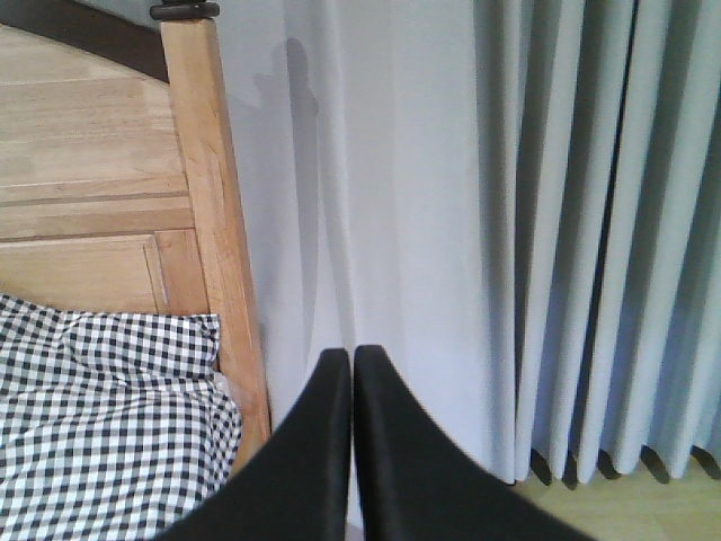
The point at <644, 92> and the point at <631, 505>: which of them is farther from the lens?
the point at <631, 505>
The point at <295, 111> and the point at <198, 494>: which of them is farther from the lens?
the point at <295, 111>
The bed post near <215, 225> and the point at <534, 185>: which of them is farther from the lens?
the point at <534, 185>
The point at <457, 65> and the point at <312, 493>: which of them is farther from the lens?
the point at <457, 65>
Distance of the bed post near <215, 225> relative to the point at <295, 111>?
approx. 237 mm
